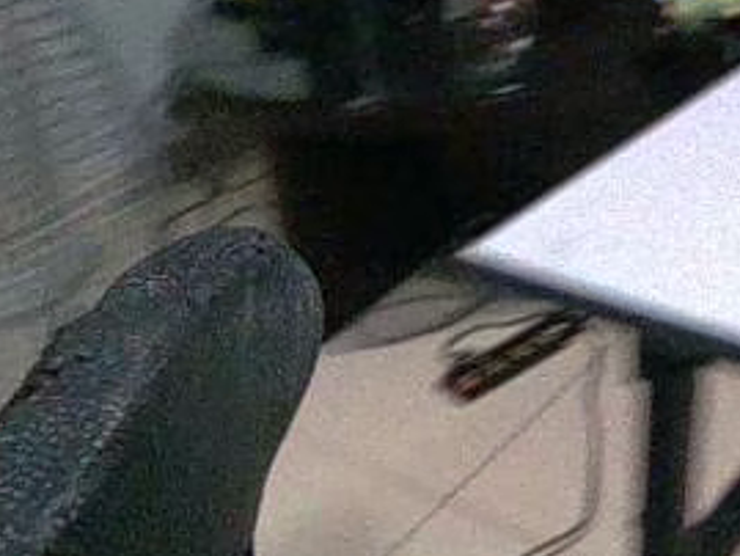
1. What depth would a depth sensor at the camera report for the surface at x=724, y=317?
Around 40.9 cm
2. Need depth of the surface at x=125, y=364 from the camera.
Around 7.5 cm
3. Which object, the surface at x=15, y=284 or the surface at x=254, y=361, has more distance to the camera?
The surface at x=15, y=284
4. Depth to the surface at x=136, y=361, please.
Around 7.5 cm
5. Estimate how far from the lens the surface at x=251, y=243 is.
Around 9.3 cm
6. What's the distance to the surface at x=185, y=254 from the camera position?
Around 9.1 cm
